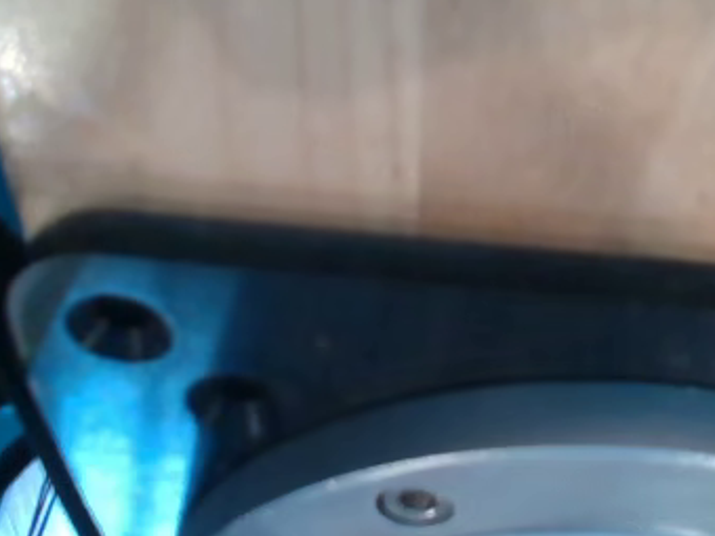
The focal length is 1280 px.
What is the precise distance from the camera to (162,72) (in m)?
0.12

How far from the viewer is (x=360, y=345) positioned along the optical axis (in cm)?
14.0

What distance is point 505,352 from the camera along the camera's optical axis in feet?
0.45

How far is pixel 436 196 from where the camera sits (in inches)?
5.14

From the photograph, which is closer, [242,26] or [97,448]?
[242,26]

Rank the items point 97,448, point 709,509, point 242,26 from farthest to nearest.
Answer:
point 97,448, point 709,509, point 242,26

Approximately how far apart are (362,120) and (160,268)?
0.03 metres

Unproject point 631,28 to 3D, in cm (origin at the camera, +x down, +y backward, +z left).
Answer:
(-2.1, -11.3, -2.4)

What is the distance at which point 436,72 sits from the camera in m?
0.12

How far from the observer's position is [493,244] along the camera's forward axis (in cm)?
13.4

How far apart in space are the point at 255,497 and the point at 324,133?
0.05 m

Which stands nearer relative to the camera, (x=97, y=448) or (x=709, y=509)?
(x=709, y=509)

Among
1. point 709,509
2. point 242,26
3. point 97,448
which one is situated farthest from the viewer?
point 97,448

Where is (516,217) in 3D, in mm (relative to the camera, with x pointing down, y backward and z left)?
(-5, -131, -16)

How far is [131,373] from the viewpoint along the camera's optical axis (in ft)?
0.49

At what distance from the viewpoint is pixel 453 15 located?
0.11 m

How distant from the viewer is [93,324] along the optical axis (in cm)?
14.4

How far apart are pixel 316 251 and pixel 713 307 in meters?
0.04

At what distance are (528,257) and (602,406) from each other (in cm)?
1.8

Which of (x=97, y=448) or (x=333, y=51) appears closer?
(x=333, y=51)

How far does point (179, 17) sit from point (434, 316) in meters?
0.04

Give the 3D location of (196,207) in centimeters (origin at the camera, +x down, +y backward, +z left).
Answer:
(-0.6, -13.6, 1.7)
